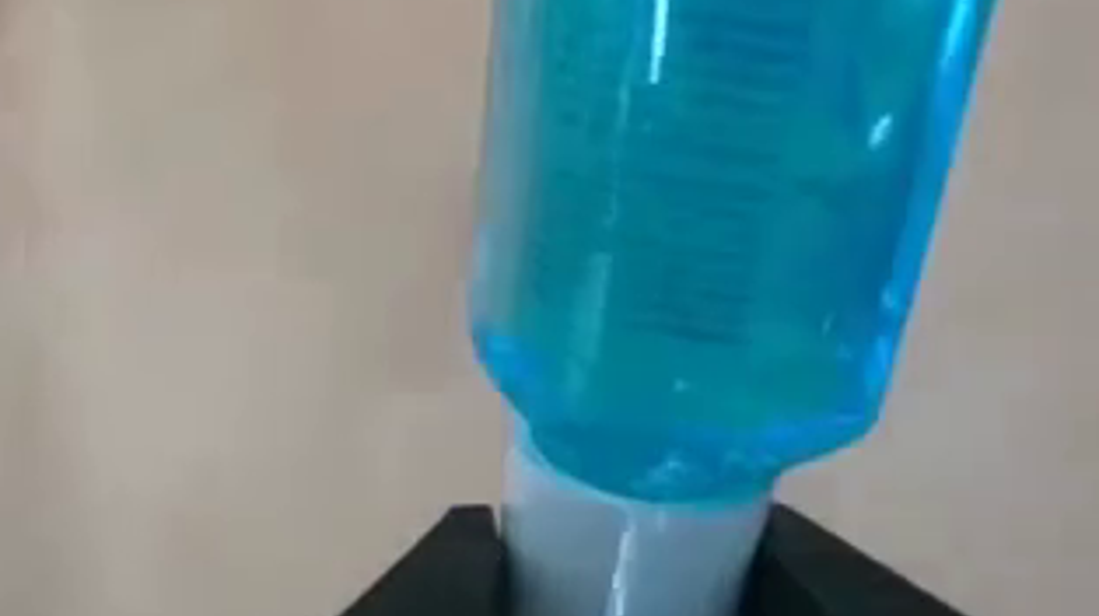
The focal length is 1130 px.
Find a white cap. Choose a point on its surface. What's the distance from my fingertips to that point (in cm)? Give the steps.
Where the fingertips would meet: at (614, 552), depth ≈ 10.9 cm
White cap: at (628, 572), depth ≈ 8.2 cm
Ahead = object depth - fingertip depth = 8.2 - 10.9 = -2.7 cm
Right of the fingertips ≈ -0.2 cm
Down from the fingertips ≈ -0.3 cm
Straight-line distance = sqrt(ahead^2 + right^2 + down^2) = sqrt((-2.7)^2 + (-0.2)^2 + (-0.3)^2) = 2.7 cm
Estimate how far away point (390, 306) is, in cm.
17.0
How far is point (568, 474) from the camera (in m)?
0.08
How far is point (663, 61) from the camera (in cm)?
6.4
